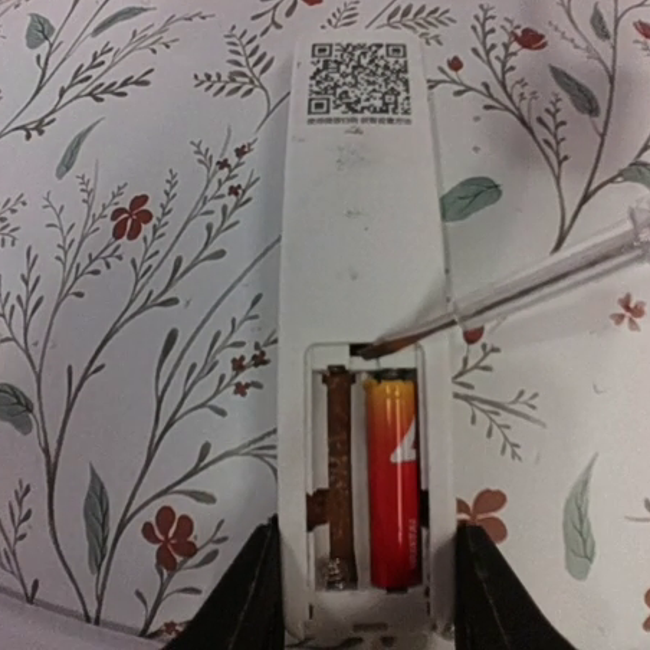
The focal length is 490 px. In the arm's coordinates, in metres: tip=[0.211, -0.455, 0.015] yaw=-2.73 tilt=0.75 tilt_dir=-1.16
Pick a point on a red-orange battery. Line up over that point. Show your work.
Red-orange battery: pixel (388, 391)
Where the gripper would land: (369, 547)
Error right in the image ≈ 0.004 m
Error up in the image ≈ 0.032 m
Image right, in the arm's axes = (cos(yaw), sin(yaw)) = (cos(-2.73), sin(-2.73)) = (-0.916, -0.400)
Image up, in the arm's axes = (-sin(yaw), cos(yaw)) = (0.400, -0.916)
Move = error right × image right + error up × image up = 0.004 × (-0.916, -0.400) + 0.032 × (0.400, -0.916) = (0.009, -0.031) m
New position = tip + move = (0.211, -0.455) + (0.009, -0.031) = (0.220, -0.486) m
Length of the move = √(0.009² + (-0.031)²) = 0.032 m
Lined up to begin with (within 0.02 m)? 0.032 ≥ 0.02, so no
